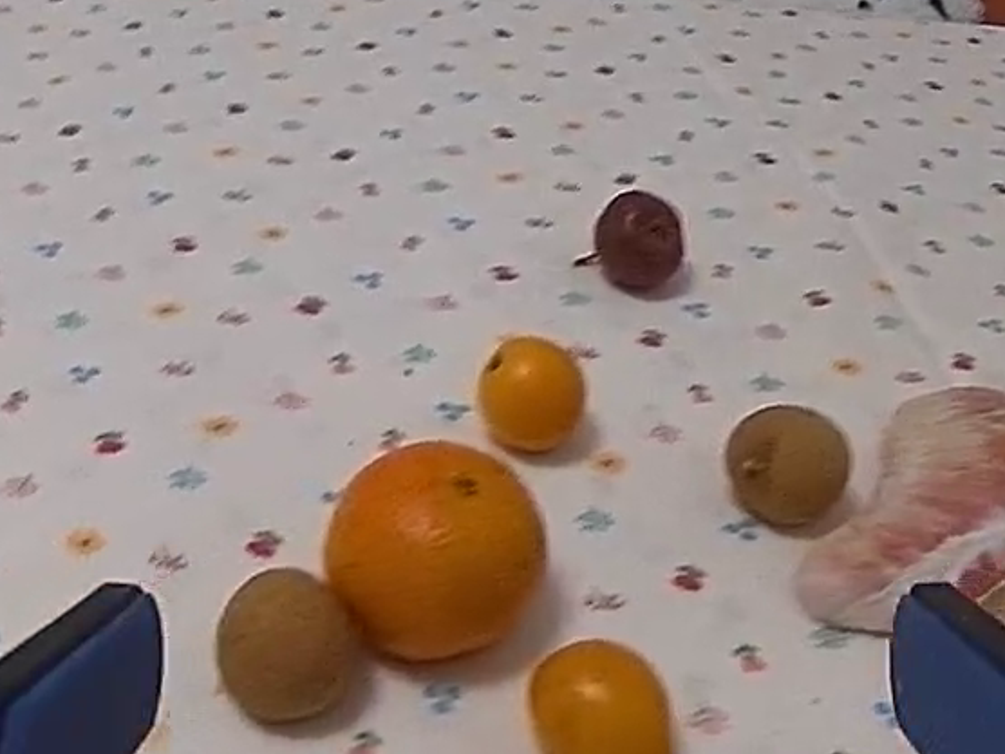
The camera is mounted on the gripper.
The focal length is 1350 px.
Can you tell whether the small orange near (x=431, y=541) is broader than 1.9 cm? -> yes
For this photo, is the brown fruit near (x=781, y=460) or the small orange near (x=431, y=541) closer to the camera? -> the small orange
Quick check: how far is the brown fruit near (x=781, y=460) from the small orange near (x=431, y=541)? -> approximately 8.7 cm
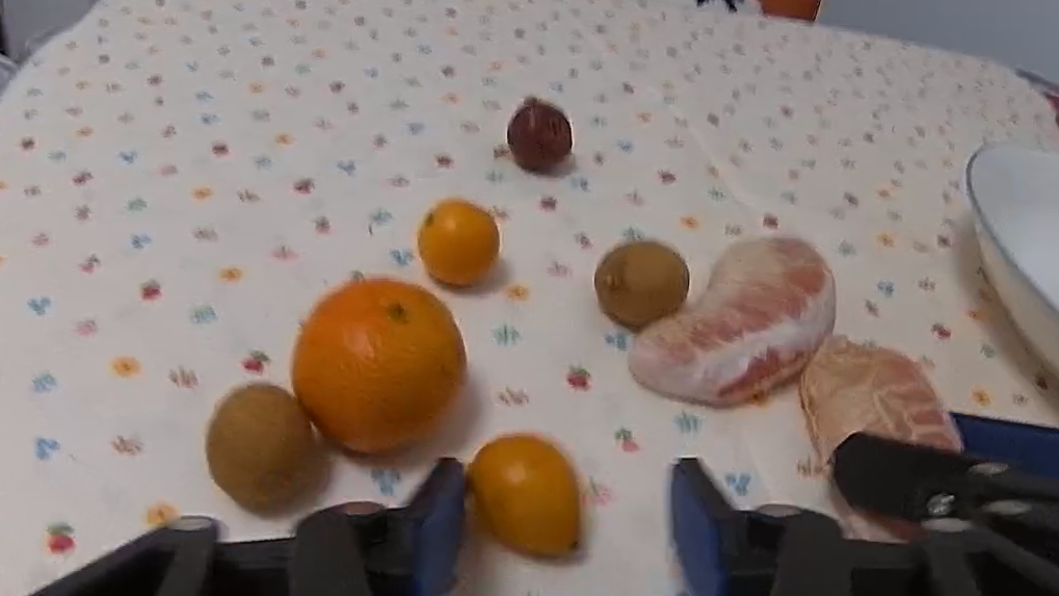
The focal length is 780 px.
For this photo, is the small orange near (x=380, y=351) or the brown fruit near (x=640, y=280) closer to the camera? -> the small orange
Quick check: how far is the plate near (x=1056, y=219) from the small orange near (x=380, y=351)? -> approximately 31.7 cm
